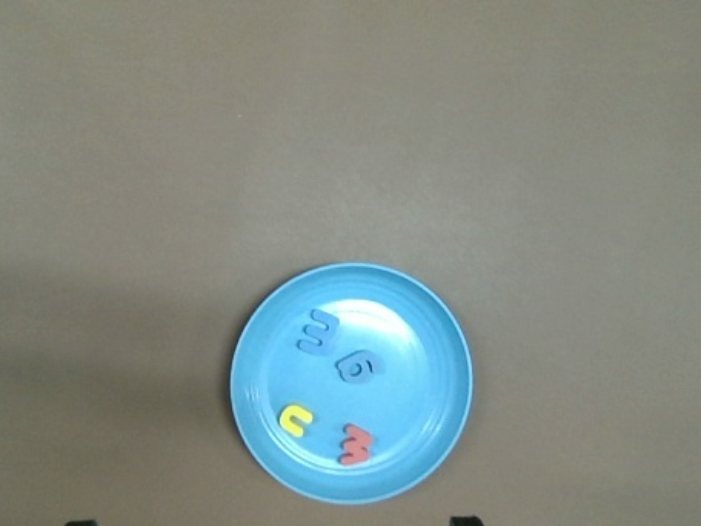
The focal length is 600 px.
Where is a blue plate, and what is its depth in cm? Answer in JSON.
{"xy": [351, 376], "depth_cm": 49.7}
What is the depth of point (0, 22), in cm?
46.6
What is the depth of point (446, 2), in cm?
48.8
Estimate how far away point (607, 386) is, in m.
0.521
